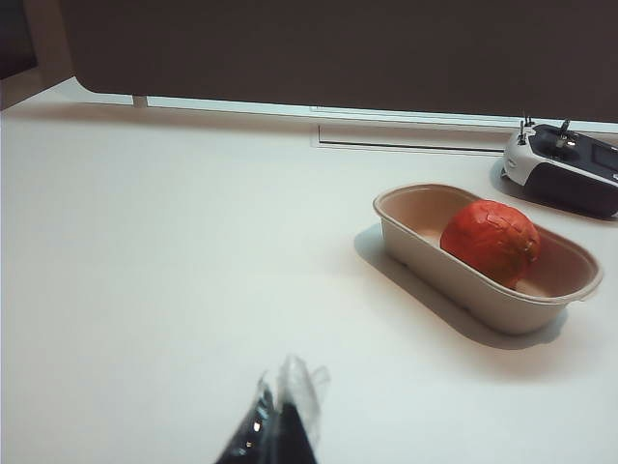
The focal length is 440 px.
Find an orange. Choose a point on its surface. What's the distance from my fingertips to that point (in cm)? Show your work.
Where the fingertips would meet: at (274, 409), depth: about 9.5 cm
Orange: at (490, 243), depth: about 33.8 cm
Ahead = object depth - fingertip depth = 33.8 - 9.5 = 24.3 cm
Right of the fingertips: about 14.2 cm
Down from the fingertips: about -3.0 cm
Straight-line distance = sqrt(ahead^2 + right^2 + down^2) = sqrt(24.3^2 + 14.2^2 + (-3.0)^2) = 28.3 cm
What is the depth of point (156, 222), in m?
0.447
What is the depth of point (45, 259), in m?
0.383
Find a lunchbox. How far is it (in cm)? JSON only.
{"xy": [454, 282], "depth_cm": 34.2}
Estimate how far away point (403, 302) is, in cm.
36.0
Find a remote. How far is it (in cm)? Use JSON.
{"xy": [570, 164], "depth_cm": 51.1}
